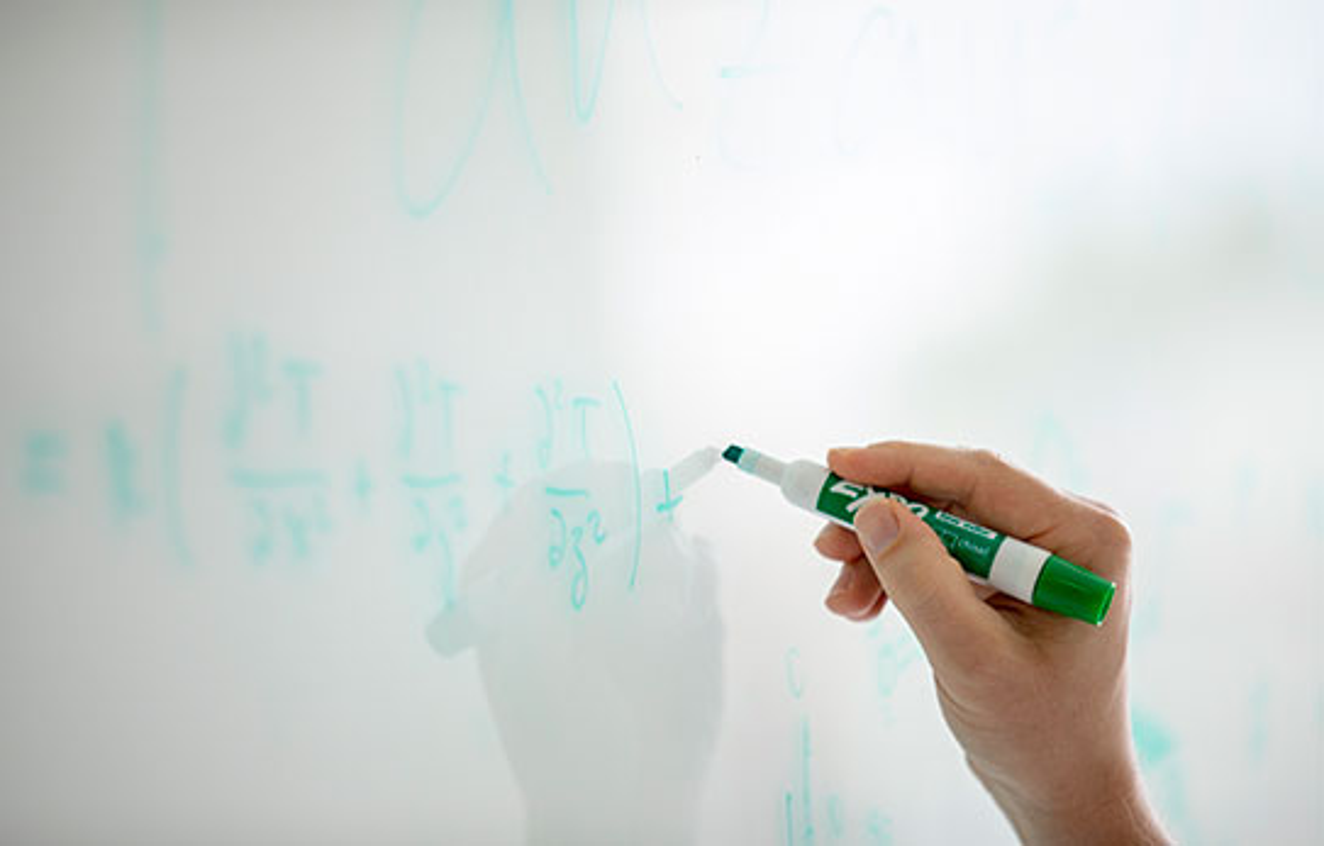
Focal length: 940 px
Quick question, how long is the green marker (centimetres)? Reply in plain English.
It's 11.6 cm long.
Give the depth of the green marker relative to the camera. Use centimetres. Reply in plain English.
Around 27.4 cm.
